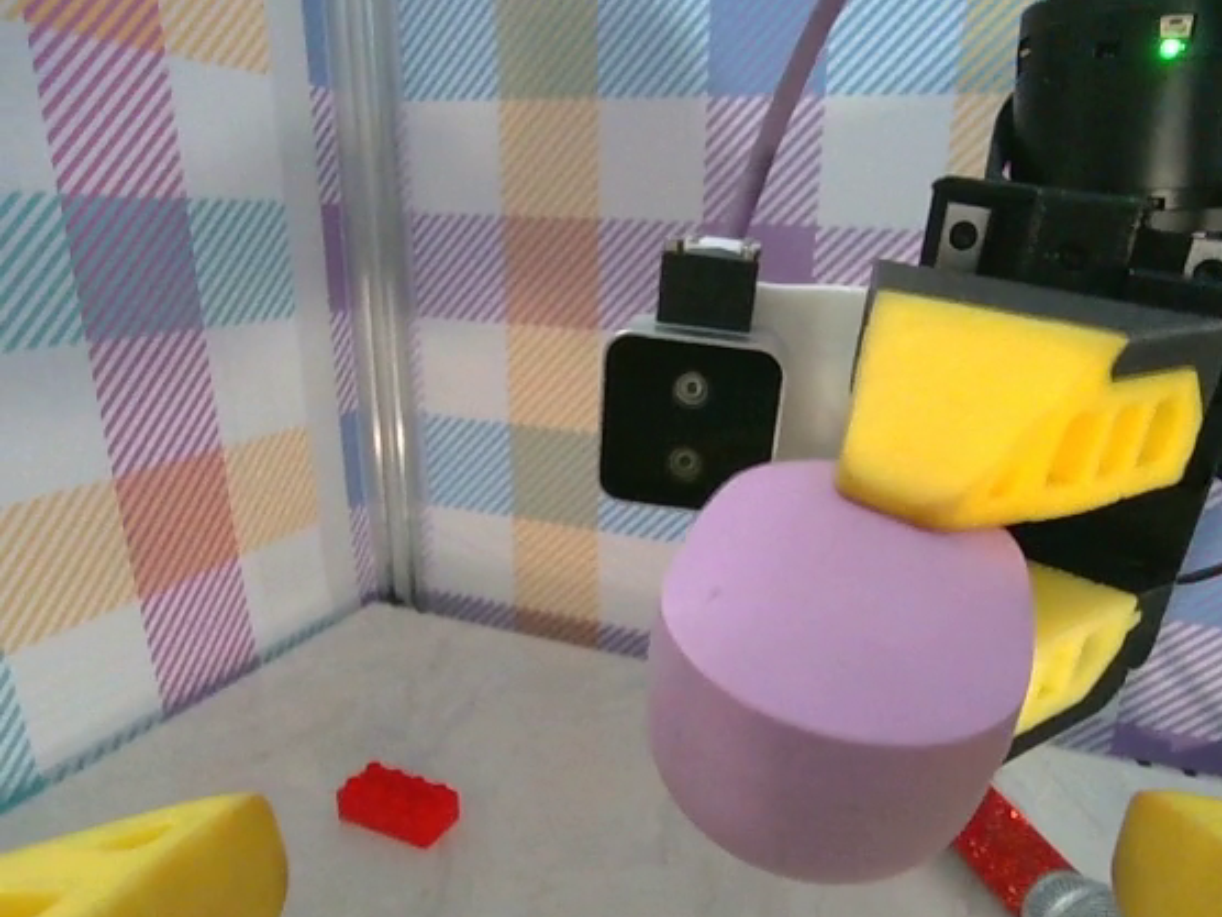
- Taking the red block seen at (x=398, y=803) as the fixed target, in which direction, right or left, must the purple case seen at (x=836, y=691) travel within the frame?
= left
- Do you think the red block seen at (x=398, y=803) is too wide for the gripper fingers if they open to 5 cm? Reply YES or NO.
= NO
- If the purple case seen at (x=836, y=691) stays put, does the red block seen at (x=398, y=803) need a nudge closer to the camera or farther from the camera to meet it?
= closer
